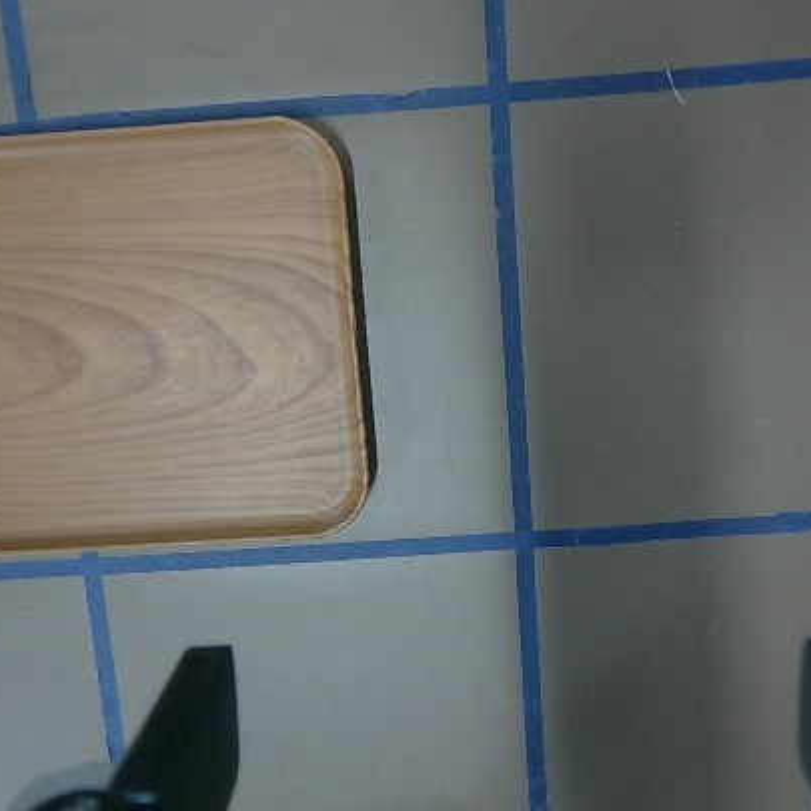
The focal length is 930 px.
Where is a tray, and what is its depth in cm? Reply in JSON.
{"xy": [71, 339], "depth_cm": 48.8}
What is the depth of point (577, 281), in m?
0.479
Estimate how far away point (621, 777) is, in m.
0.529
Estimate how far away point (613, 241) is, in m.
0.475
